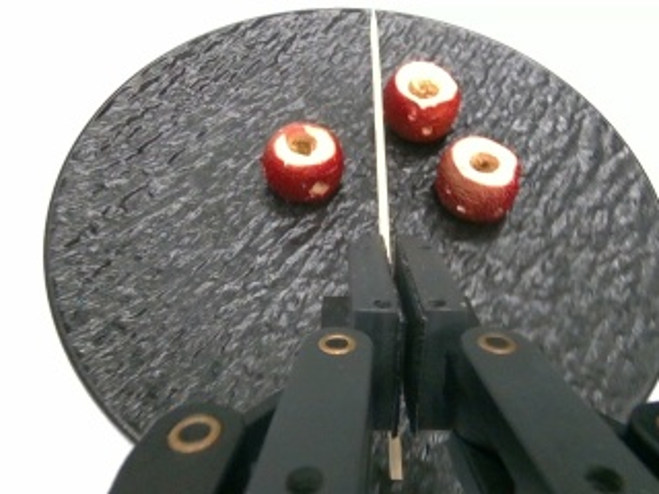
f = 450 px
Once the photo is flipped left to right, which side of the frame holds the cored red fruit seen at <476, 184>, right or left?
left

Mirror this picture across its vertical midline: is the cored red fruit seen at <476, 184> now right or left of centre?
left

